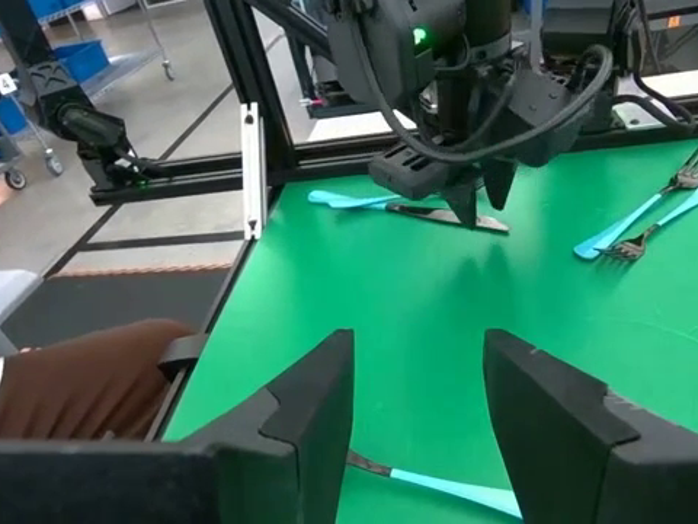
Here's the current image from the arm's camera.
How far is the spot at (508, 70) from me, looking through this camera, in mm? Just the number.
310

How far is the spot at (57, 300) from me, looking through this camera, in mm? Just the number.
2009

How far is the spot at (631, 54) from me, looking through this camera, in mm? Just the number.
432

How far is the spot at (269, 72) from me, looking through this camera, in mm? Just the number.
515

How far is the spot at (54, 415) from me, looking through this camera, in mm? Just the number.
602

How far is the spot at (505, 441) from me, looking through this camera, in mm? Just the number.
89

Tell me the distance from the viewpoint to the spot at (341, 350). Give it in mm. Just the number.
90

